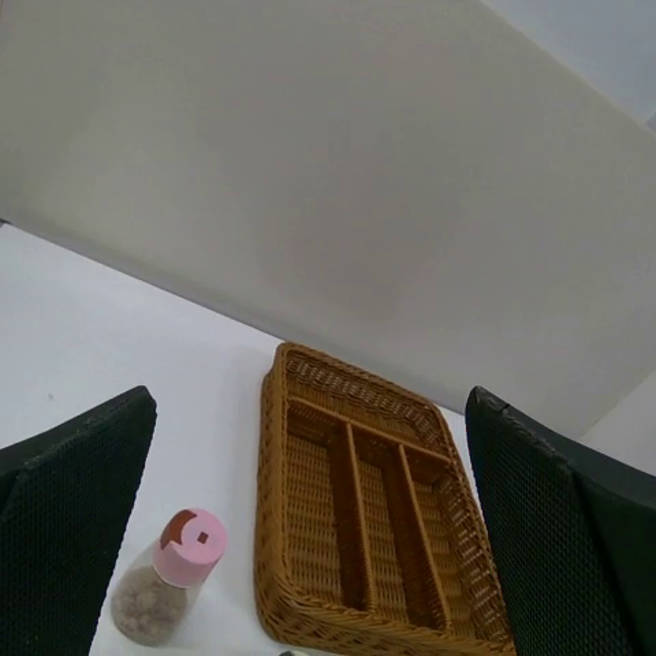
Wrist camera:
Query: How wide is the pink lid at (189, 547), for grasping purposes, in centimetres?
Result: 4 cm
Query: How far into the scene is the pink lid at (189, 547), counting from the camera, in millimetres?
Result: 384 mm
